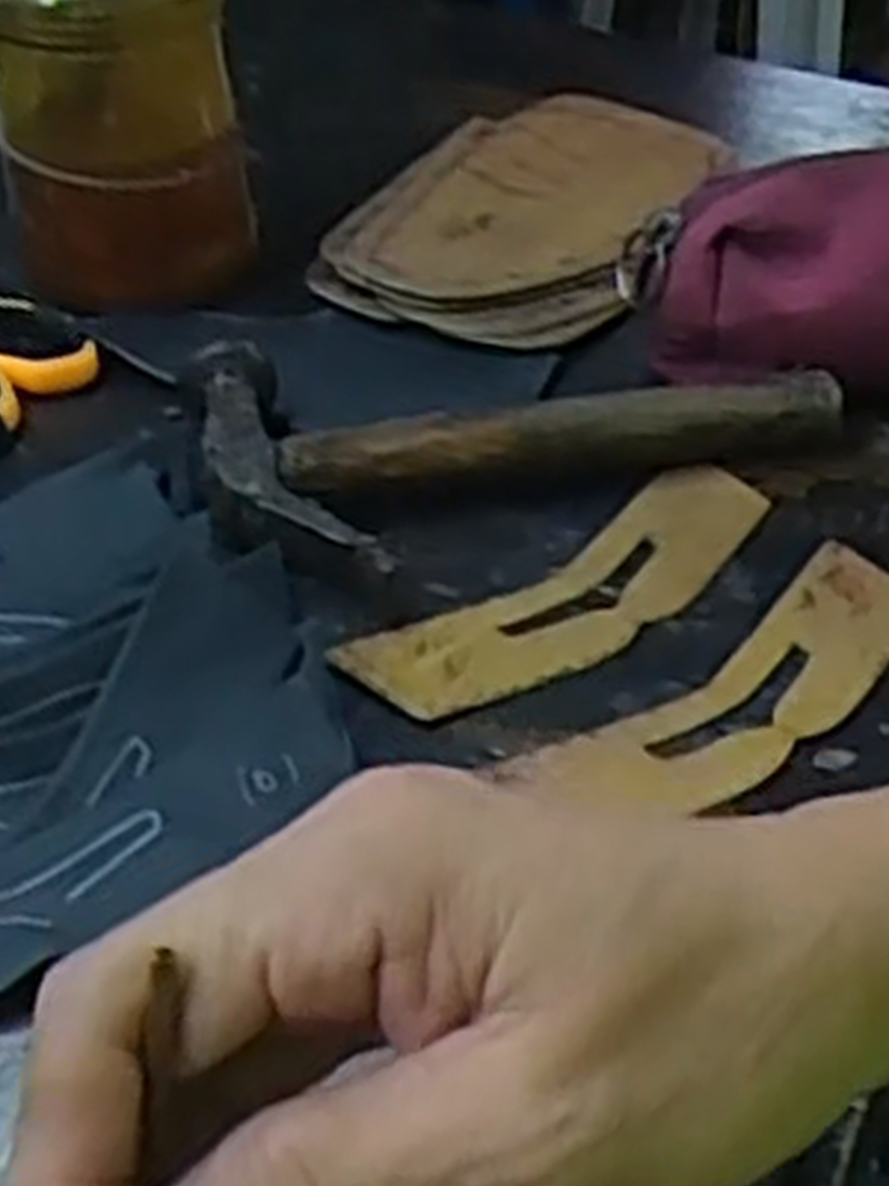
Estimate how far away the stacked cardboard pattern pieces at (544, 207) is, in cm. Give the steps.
Edges: (307, 282), (732, 158)
Actual size ≈ 16.1 cm
Size in pixels = √((732 - 307)² + (282 - 158)²) = 443 px
Focal length ≈ 1710 px
Distance from the camera = focal length · actual size / size in pixels = 1710 · 16.1 / 443 = 62.1 cm
